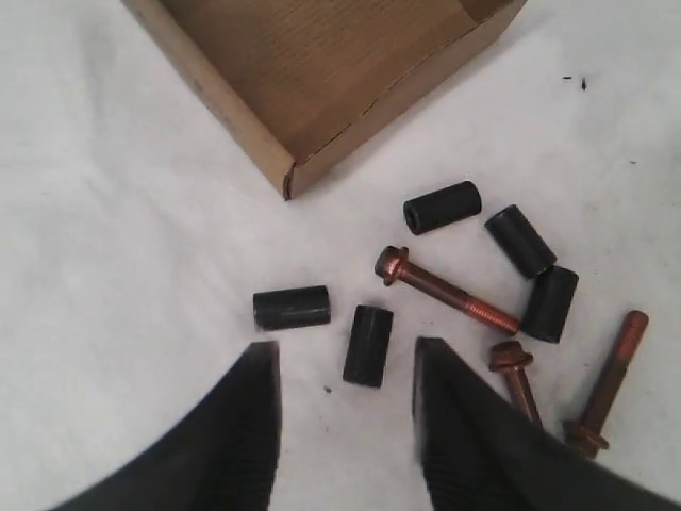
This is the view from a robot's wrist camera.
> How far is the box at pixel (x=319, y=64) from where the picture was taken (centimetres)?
26.3 centimeters
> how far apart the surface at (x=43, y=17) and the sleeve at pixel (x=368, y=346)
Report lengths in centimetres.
21.5 centimeters
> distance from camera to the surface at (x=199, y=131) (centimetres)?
24.9 centimeters
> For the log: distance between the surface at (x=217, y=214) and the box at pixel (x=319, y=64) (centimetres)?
9.1 centimeters
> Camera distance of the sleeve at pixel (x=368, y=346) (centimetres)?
23.4 centimeters
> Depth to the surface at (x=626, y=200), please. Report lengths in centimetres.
27.1 centimeters
